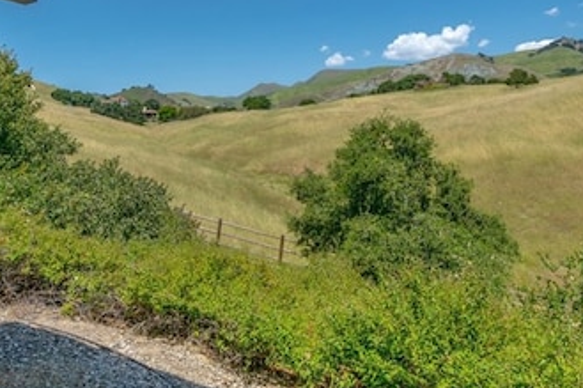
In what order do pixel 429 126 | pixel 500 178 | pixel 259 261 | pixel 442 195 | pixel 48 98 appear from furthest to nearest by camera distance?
pixel 48 98 → pixel 429 126 → pixel 500 178 → pixel 442 195 → pixel 259 261

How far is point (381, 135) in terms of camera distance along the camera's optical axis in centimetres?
1577

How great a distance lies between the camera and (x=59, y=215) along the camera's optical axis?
695 centimetres

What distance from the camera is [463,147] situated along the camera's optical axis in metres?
28.6

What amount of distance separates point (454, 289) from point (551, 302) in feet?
10.8

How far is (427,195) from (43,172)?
1056 centimetres

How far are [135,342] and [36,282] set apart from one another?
1.41 m

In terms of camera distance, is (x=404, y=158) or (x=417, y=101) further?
(x=417, y=101)

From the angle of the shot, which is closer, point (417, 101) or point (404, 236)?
point (404, 236)

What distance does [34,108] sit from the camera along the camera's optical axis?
33.7 ft

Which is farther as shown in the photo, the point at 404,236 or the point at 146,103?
the point at 146,103

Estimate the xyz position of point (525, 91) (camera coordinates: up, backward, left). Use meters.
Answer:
(7.93, -39.02, -17.80)

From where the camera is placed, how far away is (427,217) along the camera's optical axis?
44.7 ft

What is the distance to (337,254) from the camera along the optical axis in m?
13.3

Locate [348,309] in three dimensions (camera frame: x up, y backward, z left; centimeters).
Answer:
(-82, -353, -39)

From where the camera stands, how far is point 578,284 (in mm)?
6994

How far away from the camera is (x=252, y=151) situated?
103 ft

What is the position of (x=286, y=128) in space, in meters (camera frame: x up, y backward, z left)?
(4.62, -34.33, 0.49)

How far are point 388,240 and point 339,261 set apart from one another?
192 centimetres

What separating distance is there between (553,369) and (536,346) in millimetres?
419

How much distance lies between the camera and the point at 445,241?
1235 cm

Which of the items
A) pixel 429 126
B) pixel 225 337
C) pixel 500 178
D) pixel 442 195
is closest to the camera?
pixel 225 337

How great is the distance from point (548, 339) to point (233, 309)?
7.61 ft
